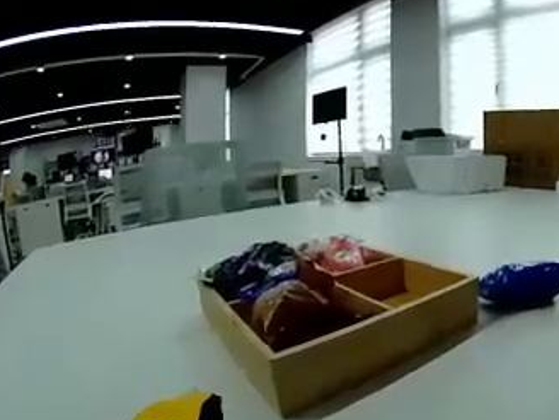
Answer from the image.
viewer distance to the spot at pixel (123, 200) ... 2.9 metres
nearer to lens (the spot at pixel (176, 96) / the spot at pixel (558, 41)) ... the spot at pixel (558, 41)
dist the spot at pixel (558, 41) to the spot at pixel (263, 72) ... 5.0 metres
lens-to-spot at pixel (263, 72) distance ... 6.1 metres
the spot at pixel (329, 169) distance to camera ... 4.1 metres
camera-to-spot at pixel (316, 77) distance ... 4.8 metres
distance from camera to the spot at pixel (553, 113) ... 1.2 metres
